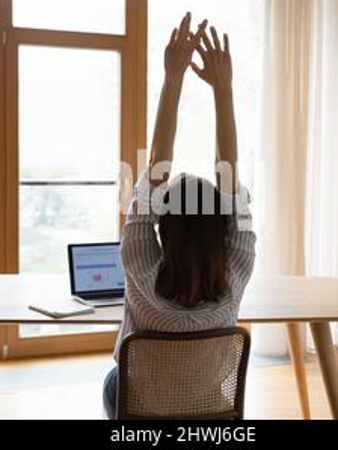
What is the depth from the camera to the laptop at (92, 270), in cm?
242.0
